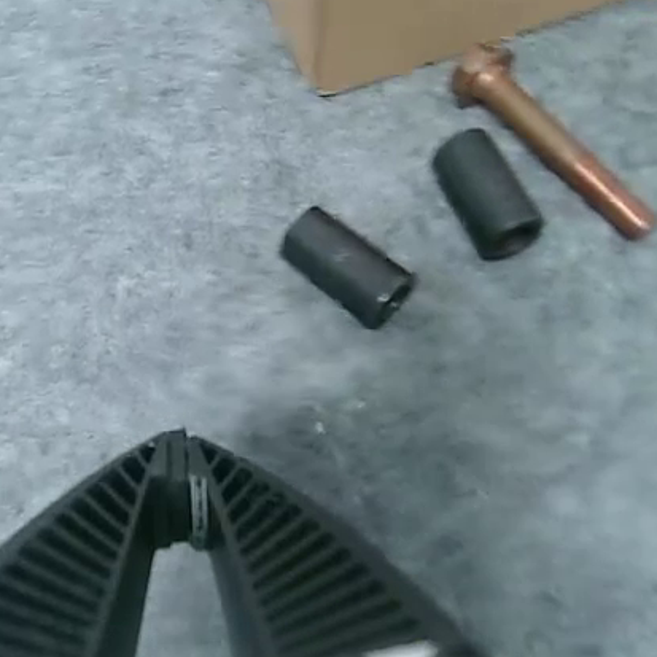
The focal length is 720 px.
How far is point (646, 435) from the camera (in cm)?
17.4
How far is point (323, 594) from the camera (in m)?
0.092
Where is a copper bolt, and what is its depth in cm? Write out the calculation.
Pixel: (482, 81)
Endpoints: (465, 54), (627, 238)
Size in the image = √((627 − 465)² + (238 − 54)²) = 245 px
True size ≈ 7.1 cm
Distance from the camera = focal length × true size ÷ size in the image = 720 × 7.1 ÷ 245 = 20.9 cm
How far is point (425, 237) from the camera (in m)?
0.205
